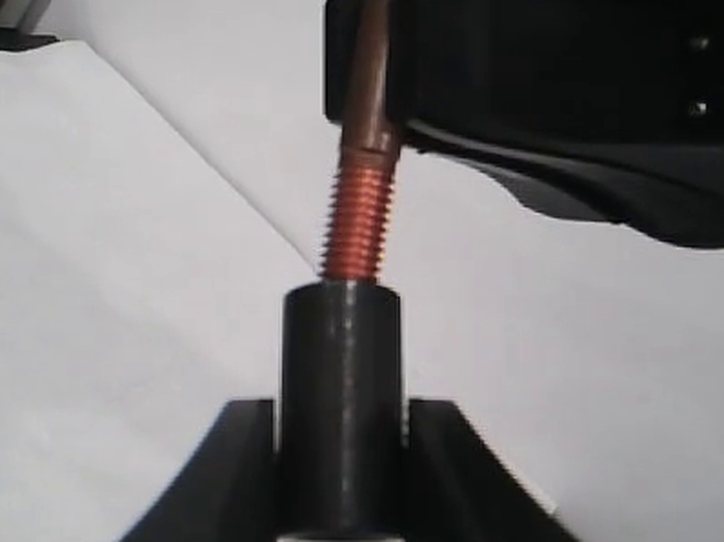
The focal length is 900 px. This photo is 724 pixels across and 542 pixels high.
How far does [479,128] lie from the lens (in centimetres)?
13.3

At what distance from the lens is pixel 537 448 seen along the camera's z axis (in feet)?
2.376

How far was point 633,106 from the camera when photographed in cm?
13.8

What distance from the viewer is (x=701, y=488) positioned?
2.243 ft

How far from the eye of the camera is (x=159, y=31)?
0.748 metres

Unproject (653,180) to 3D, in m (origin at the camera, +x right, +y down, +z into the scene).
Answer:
(0.046, -0.014, 0.144)

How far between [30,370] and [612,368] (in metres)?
0.418

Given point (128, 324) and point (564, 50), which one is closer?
point (564, 50)

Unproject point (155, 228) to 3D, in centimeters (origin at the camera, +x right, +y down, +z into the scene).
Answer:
(-15.0, -3.1, 64.4)

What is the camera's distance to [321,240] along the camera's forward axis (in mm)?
750

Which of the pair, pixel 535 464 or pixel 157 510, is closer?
pixel 157 510

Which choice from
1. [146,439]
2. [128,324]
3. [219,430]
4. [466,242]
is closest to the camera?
[219,430]

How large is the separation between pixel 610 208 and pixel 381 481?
0.250 feet

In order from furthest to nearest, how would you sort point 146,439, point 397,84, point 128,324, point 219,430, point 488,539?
point 128,324 > point 146,439 > point 397,84 > point 219,430 > point 488,539

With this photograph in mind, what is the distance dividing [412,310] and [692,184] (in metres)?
0.596

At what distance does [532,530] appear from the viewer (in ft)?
0.276

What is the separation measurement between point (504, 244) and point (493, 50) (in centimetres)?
56.6

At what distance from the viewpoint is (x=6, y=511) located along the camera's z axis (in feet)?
1.311

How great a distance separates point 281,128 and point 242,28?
0.087m

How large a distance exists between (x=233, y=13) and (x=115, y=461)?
15.77 inches

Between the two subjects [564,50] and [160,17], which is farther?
[160,17]

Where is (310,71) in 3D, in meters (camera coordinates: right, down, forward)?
(-0.041, -0.160, 0.710)

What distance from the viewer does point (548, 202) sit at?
0.184 m
